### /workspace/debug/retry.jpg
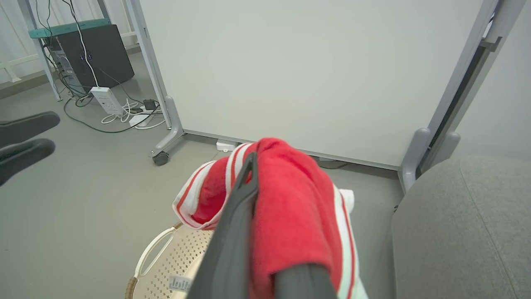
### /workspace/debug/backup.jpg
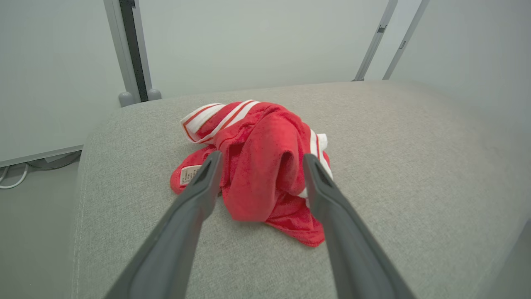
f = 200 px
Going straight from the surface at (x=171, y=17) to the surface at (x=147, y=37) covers 87 mm.
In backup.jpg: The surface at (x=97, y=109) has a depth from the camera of 593 mm.
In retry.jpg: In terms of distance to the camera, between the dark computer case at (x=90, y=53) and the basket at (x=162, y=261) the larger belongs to the dark computer case.
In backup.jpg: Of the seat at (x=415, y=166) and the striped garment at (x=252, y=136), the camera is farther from the seat.
